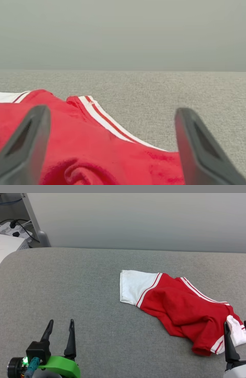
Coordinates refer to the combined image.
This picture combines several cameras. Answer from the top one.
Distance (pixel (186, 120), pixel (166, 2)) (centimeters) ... 56.1
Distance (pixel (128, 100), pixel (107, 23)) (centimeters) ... 32.0
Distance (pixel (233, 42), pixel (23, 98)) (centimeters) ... 46.1
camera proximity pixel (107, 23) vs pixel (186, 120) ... pixel (186, 120)
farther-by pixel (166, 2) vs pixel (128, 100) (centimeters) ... 23.9
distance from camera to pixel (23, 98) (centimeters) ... 35.9
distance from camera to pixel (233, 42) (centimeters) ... 65.1
